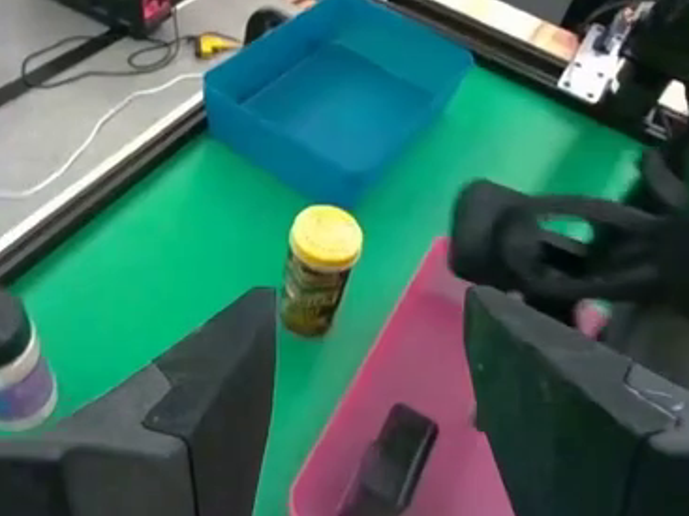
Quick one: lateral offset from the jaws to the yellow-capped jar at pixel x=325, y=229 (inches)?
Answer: left: 0.2
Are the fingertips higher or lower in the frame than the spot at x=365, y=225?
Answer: lower
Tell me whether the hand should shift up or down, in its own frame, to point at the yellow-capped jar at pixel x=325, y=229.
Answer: down
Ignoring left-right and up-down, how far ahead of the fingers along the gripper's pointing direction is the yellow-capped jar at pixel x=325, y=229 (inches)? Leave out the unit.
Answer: 11.6
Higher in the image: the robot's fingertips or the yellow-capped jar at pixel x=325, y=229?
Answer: the yellow-capped jar at pixel x=325, y=229
